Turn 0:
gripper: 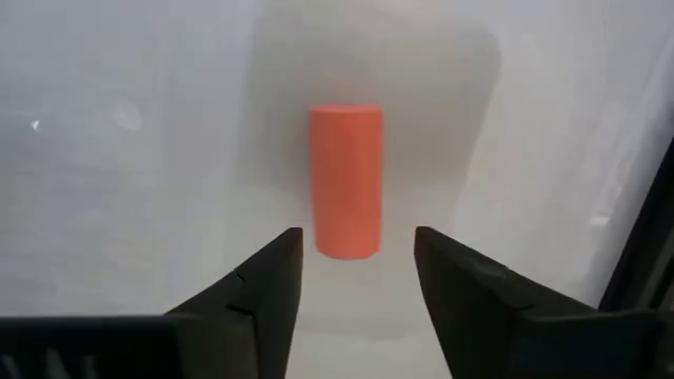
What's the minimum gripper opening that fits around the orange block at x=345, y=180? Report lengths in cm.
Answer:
2.8
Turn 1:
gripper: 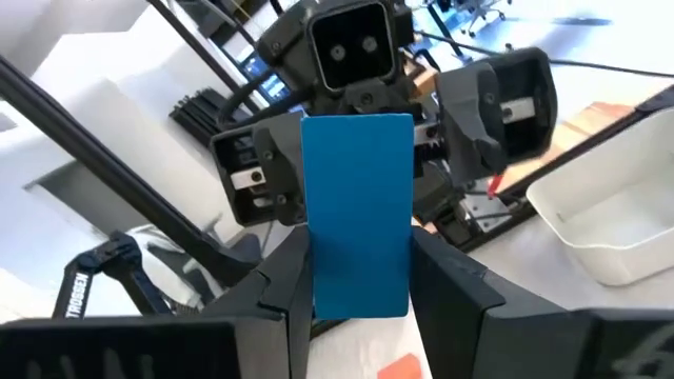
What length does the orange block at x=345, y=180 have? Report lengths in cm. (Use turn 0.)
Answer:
5.8
